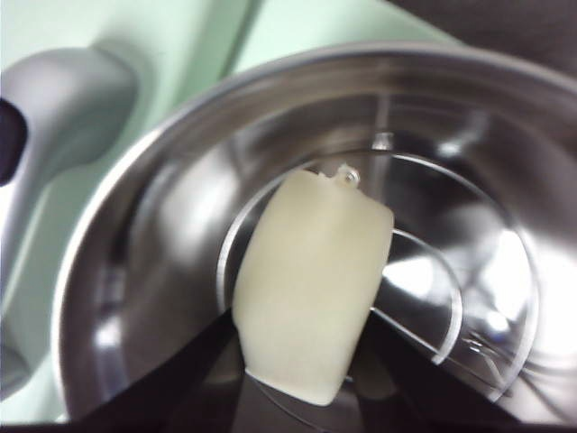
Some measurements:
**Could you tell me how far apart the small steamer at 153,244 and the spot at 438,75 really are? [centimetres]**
Roughly 8.5 centimetres

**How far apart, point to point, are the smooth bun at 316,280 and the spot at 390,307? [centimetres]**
Roughly 7.0 centimetres

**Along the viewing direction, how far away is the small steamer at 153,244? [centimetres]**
Roughly 11.4 centimetres

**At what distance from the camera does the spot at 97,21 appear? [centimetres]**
Roughly 13.3 centimetres

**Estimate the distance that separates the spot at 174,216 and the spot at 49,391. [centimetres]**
Roughly 12.4 centimetres

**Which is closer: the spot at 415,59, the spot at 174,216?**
The spot at 415,59

